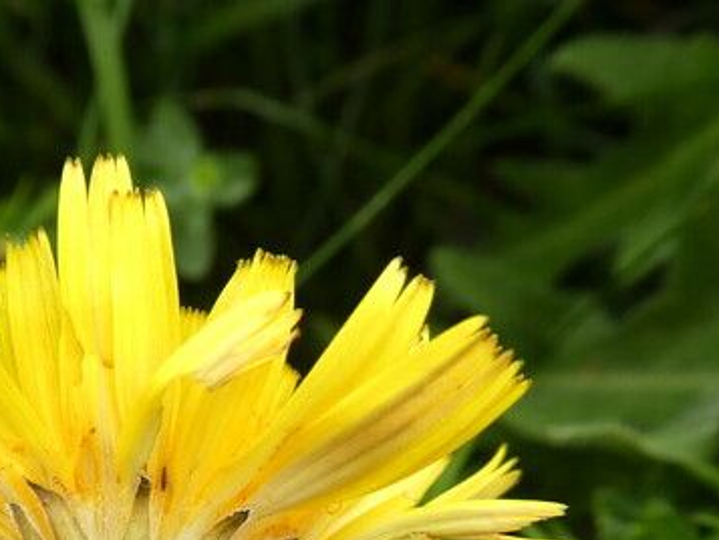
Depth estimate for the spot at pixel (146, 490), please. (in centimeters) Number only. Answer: 9.4
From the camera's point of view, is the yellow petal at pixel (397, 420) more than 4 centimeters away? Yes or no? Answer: Yes.
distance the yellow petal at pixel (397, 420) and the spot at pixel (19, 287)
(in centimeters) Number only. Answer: 1.6
